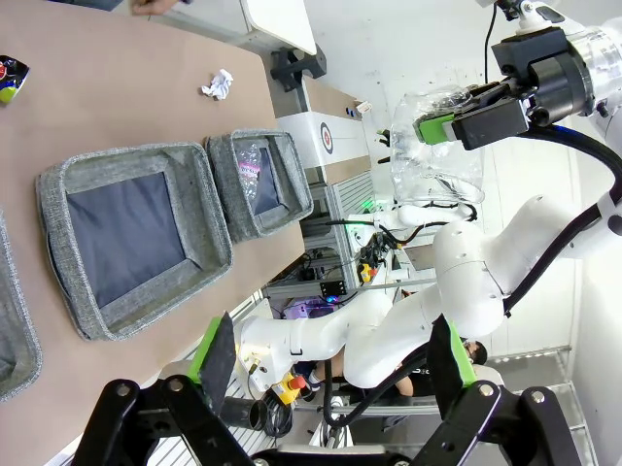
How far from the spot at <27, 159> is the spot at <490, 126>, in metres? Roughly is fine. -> 0.50
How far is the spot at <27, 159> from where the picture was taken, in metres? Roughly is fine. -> 0.33
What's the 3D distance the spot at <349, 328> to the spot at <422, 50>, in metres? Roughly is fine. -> 2.32
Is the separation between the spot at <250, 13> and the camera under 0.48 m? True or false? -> false
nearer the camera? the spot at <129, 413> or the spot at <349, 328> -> spot at <129, 413>
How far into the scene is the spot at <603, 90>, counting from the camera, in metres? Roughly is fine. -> 0.22
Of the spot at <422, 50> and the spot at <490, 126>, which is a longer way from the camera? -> spot at <422, 50>
